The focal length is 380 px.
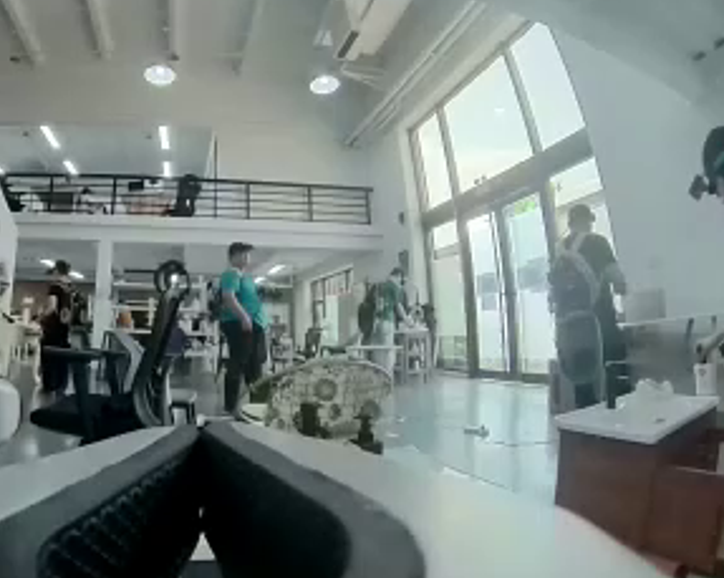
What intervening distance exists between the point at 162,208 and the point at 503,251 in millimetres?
5332

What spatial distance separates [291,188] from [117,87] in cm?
358.0

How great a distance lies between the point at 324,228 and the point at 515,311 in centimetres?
332.5

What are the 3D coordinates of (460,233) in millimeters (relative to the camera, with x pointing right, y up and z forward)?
(1461, 786, 5863)

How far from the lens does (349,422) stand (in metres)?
1.242

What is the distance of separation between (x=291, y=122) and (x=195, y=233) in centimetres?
273.7

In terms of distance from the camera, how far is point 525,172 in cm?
485.6

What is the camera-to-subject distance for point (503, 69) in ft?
16.179

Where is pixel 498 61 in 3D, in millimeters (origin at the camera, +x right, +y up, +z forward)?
(2078, 2992, 4976)

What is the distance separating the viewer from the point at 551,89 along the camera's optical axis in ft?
14.310

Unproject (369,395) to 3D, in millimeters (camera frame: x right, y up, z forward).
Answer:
(32, -336, 1257)

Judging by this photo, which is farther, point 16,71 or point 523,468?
point 16,71

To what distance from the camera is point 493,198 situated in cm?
534.2

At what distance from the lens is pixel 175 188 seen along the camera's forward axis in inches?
233.65

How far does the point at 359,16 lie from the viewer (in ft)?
15.049

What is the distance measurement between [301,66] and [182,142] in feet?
8.421

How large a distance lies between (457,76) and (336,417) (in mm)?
5617

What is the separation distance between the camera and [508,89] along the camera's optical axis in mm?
4930

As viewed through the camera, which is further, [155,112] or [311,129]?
[311,129]

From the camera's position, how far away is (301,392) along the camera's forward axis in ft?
3.744
